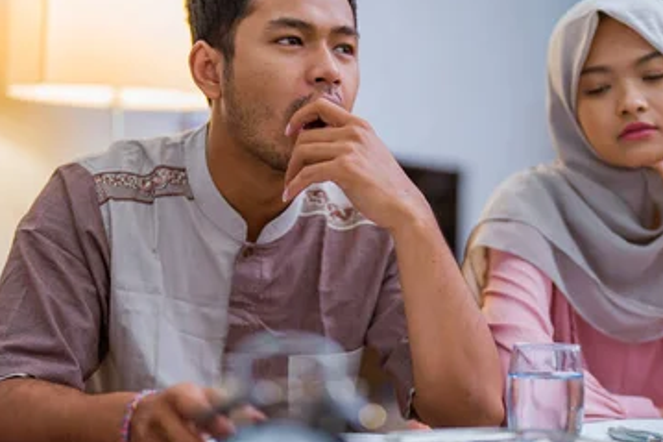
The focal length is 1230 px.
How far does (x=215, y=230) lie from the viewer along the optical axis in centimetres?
163

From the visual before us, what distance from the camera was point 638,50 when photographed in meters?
1.97

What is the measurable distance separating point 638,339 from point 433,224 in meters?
0.57

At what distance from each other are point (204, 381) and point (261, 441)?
31.6 inches

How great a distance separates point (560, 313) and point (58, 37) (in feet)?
4.21

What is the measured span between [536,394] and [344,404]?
0.43 meters

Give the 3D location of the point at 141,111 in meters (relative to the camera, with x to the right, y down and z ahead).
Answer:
(-0.52, -0.30, 3.43)

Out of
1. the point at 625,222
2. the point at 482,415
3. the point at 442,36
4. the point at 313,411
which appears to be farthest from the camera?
the point at 442,36

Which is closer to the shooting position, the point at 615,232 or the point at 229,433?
the point at 229,433

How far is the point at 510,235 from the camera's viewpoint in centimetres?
192

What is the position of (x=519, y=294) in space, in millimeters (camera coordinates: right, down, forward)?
(284, 111, 1845)

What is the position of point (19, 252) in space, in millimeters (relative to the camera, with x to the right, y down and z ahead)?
(-368, 37, 1479)

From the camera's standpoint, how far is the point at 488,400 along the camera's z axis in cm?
149

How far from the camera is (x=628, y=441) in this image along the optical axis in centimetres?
129

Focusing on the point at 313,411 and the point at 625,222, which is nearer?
the point at 313,411

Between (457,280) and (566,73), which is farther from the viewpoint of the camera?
(566,73)

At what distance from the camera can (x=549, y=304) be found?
1.94 m

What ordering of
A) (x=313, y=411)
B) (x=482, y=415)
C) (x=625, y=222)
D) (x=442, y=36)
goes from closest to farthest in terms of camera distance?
(x=313, y=411)
(x=482, y=415)
(x=625, y=222)
(x=442, y=36)

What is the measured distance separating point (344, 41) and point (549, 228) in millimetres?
495

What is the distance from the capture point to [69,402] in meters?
1.23

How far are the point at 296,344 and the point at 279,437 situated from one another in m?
0.19

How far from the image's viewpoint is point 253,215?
166 centimetres

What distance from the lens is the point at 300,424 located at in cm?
80
